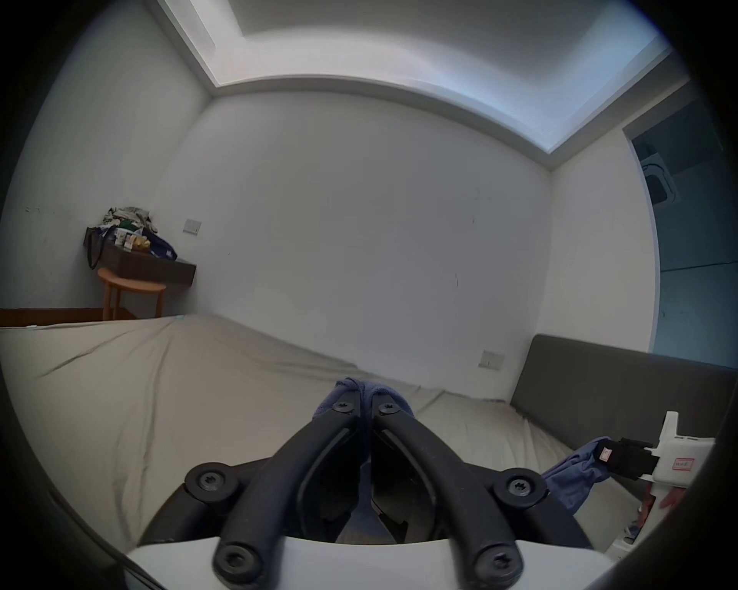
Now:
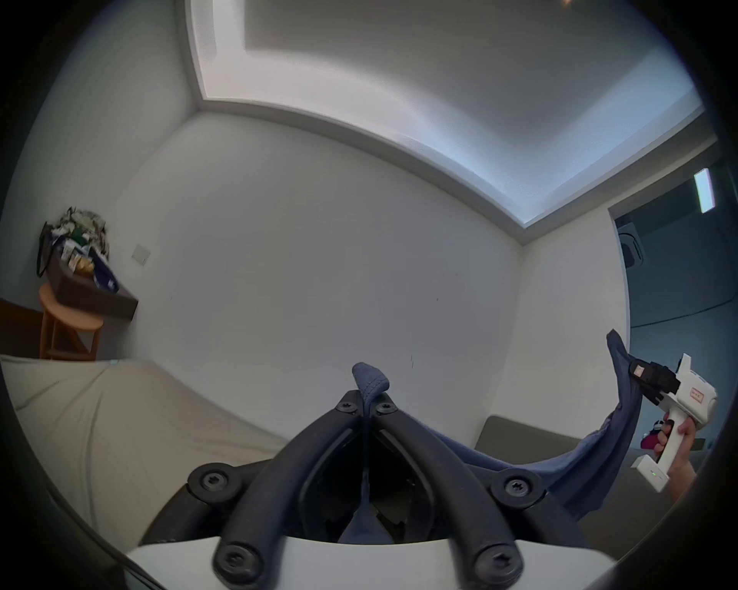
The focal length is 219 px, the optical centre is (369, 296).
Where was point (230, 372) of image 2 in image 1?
[290, 306]
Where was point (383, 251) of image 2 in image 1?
[416, 182]
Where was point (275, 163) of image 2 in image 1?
[302, 124]
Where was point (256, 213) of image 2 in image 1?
[295, 168]
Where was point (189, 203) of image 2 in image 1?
[229, 173]
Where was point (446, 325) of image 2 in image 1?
[485, 244]
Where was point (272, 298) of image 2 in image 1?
[323, 234]
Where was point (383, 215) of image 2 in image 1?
[411, 152]
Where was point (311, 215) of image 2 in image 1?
[346, 161]
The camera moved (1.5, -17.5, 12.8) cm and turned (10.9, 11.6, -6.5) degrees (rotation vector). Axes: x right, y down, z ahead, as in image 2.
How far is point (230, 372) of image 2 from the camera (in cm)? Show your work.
Match in image 1: (290, 306)
Lens distortion: too large to triangulate
Depth ~ 90.9 cm
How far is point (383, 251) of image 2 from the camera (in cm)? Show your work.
Match in image 1: (416, 182)
Lens distortion: too large to triangulate
Depth ~ 121.9 cm
